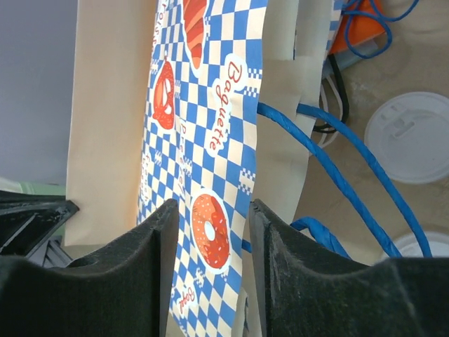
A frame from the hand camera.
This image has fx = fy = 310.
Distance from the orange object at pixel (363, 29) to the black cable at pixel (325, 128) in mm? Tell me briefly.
I get 115 mm.

